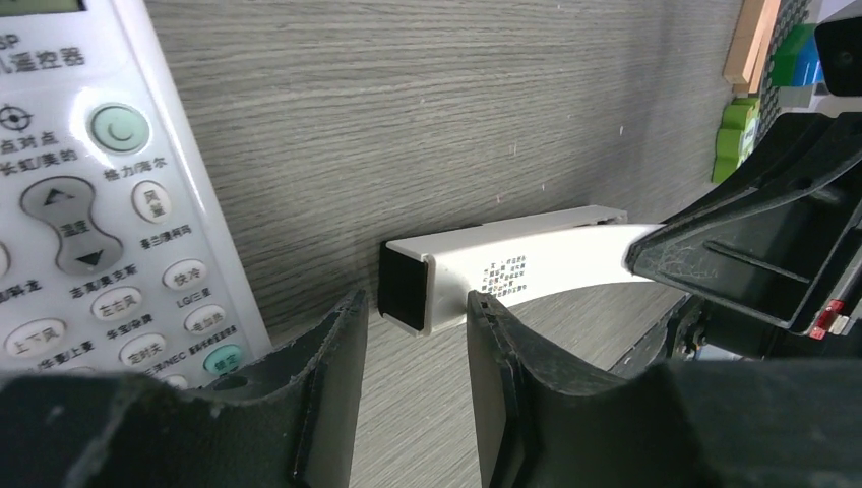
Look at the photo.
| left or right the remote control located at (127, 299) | Left |
